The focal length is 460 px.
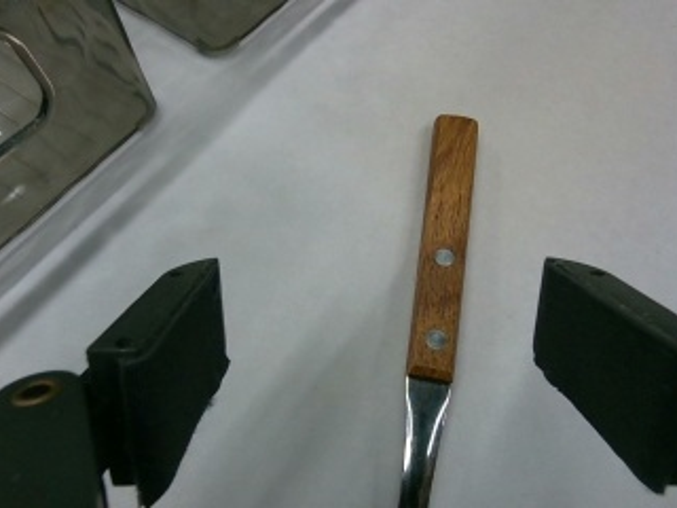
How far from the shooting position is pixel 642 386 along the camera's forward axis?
0.229ft

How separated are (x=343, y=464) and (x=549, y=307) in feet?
0.236

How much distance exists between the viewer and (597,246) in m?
0.157

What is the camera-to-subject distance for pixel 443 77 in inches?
7.50

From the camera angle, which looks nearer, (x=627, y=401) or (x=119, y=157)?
(x=627, y=401)

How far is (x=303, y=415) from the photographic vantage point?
132mm

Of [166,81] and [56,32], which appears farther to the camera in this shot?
[166,81]

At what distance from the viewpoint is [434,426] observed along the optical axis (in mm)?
123

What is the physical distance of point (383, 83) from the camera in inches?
7.42

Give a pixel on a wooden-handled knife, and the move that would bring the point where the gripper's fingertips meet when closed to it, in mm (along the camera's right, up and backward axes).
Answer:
(441, 276), offset (21, 1, -26)

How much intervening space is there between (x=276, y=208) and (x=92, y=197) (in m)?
0.065

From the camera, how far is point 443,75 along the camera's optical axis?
0.627 ft

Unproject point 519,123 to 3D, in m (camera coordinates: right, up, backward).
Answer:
(0.072, 0.051, -0.180)

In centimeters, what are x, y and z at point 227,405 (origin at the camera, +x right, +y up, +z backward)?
(-3.2, -4.4, -13.3)

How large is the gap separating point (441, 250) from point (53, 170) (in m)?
0.128

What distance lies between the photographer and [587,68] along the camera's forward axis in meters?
0.195

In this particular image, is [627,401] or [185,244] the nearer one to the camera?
[627,401]

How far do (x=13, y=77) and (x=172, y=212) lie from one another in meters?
0.058
